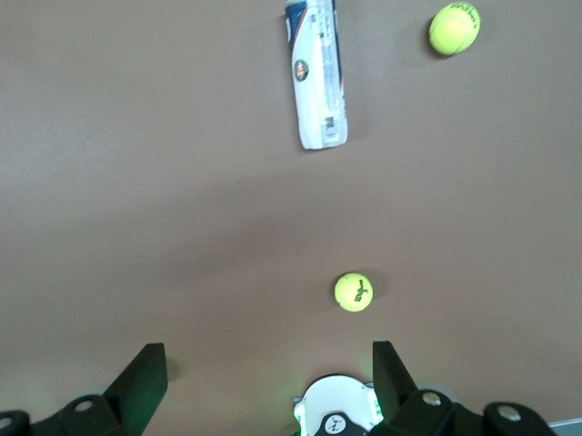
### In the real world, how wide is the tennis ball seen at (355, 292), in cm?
about 6.7 centimetres

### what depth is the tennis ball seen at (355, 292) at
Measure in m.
about 0.627 metres

